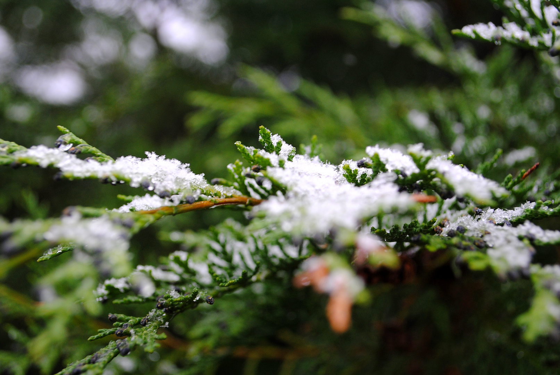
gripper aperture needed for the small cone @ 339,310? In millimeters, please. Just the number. 6
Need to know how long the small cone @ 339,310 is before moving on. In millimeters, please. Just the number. 11
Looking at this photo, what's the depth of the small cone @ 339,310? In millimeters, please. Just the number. 93
